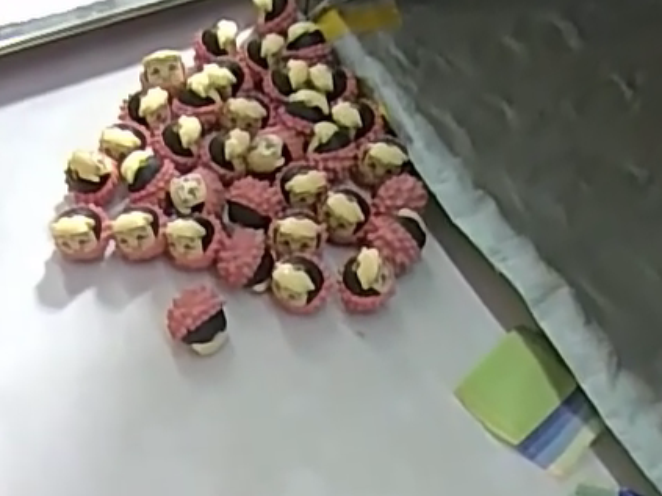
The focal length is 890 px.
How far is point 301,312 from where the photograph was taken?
0.995 feet

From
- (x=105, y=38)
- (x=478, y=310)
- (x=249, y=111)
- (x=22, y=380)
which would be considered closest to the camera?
(x=22, y=380)

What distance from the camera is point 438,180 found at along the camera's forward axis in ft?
1.080

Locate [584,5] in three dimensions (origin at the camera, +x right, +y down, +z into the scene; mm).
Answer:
(110, -107, 428)

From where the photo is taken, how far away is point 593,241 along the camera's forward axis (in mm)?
326

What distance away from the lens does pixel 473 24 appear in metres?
0.400

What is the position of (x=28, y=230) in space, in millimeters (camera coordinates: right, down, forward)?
(-112, -7, 318)

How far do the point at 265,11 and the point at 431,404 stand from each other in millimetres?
194

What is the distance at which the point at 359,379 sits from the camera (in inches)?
11.54

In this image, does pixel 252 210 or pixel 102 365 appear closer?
pixel 102 365

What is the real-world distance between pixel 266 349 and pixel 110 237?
6.7cm

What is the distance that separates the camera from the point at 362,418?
28.3 cm

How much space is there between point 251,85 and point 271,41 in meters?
0.021

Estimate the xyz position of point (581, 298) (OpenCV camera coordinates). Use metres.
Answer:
(0.079, 0.017, 0.299)

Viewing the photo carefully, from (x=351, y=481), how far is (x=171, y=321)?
0.077 metres

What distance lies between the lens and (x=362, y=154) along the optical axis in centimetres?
34.0

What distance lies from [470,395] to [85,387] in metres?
0.125

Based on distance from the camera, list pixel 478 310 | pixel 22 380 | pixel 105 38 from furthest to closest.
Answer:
1. pixel 105 38
2. pixel 478 310
3. pixel 22 380

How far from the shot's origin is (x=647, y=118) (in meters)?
0.371

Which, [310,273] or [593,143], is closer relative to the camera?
[310,273]

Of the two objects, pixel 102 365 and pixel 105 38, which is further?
pixel 105 38

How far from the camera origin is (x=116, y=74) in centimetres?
37.8

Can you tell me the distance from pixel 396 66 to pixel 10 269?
17.2 cm
